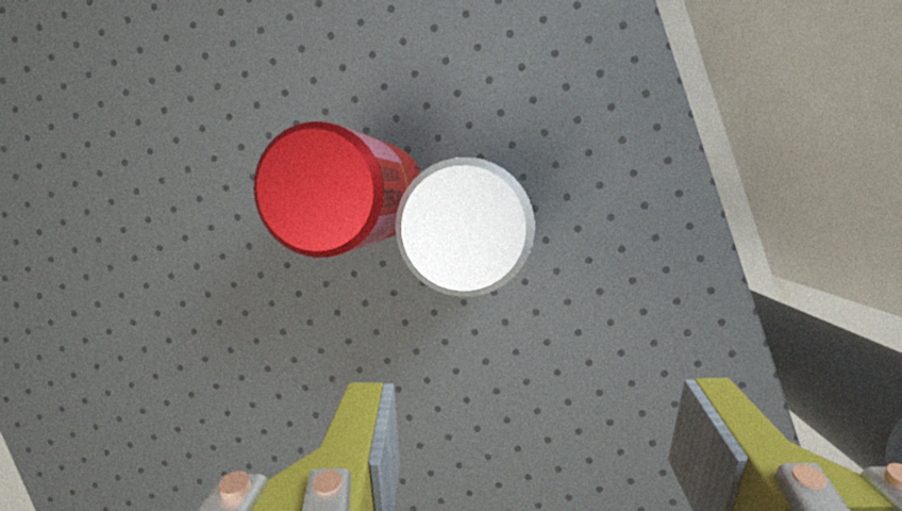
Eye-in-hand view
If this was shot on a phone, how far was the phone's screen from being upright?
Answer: 80°.
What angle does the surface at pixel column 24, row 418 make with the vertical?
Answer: 90°.
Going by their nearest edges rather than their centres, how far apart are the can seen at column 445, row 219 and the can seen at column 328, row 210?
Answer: 0.008 meters.
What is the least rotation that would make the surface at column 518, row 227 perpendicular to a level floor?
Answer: 90°.
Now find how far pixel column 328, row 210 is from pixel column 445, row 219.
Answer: 0.057 meters.
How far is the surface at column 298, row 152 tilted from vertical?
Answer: 90°.
